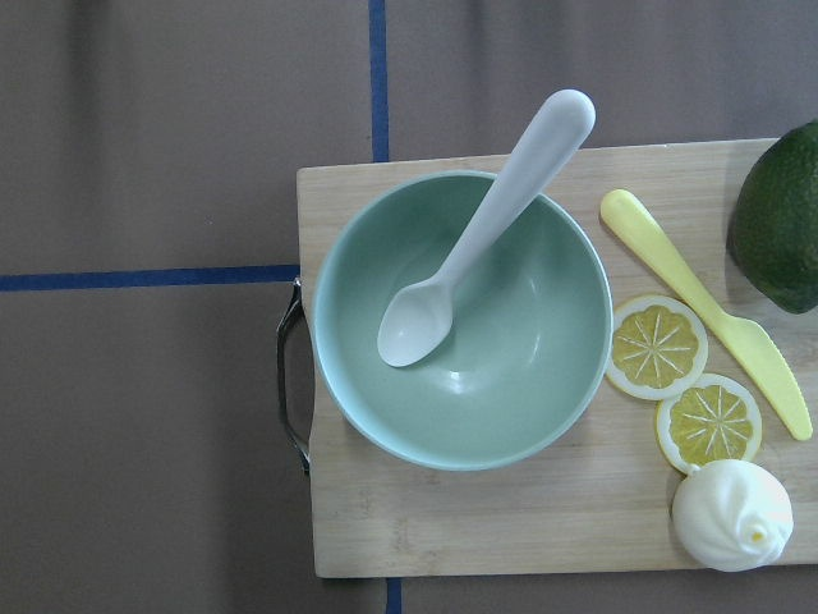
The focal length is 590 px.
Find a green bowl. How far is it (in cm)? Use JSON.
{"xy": [511, 383], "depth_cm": 30.3}
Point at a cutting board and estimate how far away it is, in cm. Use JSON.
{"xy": [511, 525], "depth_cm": 33.7}
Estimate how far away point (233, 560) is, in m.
0.36
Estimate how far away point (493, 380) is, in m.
0.31
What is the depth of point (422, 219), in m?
0.30
